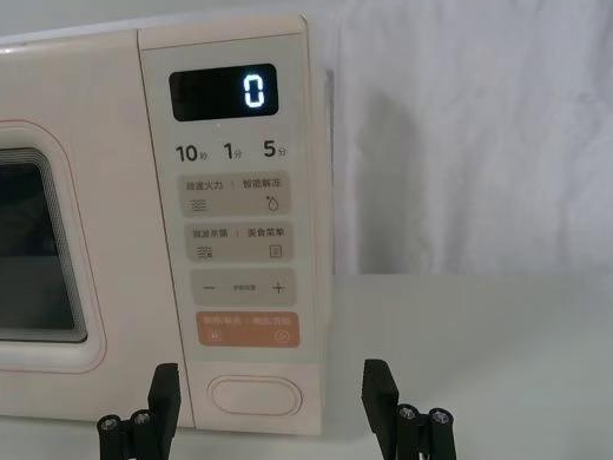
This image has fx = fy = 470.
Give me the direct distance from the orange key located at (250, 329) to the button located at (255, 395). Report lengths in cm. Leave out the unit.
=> 4.6
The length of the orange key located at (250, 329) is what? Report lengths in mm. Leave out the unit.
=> 57
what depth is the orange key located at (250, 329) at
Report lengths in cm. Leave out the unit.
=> 26.1
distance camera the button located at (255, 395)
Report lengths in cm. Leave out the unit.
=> 27.6
